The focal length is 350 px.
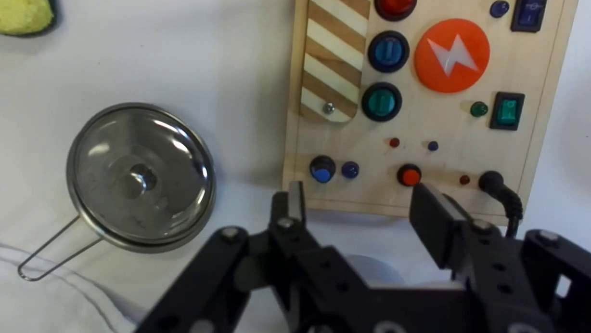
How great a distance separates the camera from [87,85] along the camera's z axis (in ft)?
0.79

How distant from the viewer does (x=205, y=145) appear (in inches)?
8.73

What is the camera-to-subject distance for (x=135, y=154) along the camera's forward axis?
21.7 cm

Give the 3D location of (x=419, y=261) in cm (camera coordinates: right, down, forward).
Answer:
(9.0, 6.9, 25.8)

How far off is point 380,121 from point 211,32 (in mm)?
123

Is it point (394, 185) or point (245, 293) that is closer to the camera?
point (245, 293)

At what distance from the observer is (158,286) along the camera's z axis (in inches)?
10.69

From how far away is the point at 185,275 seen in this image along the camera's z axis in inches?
3.87

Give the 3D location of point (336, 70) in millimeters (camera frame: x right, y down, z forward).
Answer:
(23, -54, 196)

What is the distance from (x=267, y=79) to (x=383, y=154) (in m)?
0.09

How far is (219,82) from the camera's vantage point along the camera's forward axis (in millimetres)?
236

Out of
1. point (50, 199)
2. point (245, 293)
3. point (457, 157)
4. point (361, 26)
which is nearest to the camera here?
point (245, 293)

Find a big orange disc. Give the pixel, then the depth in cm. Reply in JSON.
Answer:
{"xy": [451, 56], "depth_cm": 19.3}

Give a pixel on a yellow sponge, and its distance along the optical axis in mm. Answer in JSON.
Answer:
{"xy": [16, 10], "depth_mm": 213}

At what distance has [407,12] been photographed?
0.622 ft

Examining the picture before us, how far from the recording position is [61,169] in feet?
0.83

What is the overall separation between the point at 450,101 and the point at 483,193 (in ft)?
0.20

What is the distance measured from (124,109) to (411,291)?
0.19 metres

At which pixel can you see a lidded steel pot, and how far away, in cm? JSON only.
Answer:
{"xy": [141, 179], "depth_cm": 21.7}

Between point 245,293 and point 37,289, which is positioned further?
point 37,289
